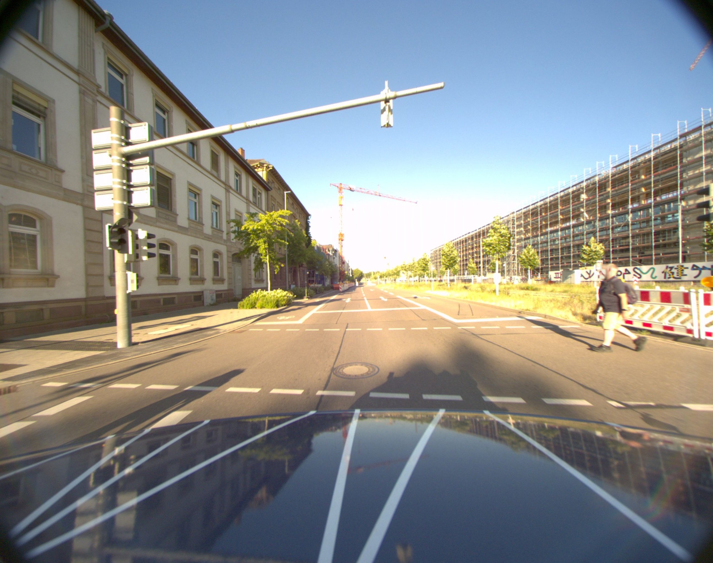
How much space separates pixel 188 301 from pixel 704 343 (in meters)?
19.7

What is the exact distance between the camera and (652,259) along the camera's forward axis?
37.2 meters

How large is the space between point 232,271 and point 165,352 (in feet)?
48.2

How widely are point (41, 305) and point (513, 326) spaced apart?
15.2 m

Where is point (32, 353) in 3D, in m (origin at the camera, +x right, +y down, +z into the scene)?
(-8.24, 1.74, 6.33)

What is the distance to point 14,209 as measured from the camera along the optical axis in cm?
745

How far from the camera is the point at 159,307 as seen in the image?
42.3ft

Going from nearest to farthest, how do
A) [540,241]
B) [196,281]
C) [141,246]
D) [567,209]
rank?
[141,246] < [196,281] < [567,209] < [540,241]

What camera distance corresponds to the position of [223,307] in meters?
16.5

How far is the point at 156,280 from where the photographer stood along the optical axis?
41.6ft

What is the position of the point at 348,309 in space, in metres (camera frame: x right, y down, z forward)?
(-0.52, 1.47, 14.56)

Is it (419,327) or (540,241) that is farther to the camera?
(540,241)

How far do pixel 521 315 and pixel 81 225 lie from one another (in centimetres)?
1699

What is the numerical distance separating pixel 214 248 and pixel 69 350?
12350mm

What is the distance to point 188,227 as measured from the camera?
1508 centimetres

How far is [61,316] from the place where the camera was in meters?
8.53

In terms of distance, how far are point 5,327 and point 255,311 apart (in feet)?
27.3

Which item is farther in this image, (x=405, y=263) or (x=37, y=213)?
(x=405, y=263)

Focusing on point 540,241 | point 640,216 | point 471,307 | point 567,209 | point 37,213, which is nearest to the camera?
point 37,213

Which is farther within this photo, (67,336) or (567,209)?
(567,209)

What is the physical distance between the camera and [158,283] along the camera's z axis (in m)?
12.8

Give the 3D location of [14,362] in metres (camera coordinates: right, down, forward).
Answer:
(-7.74, 1.76, 5.64)

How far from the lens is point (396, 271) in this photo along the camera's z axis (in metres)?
66.9
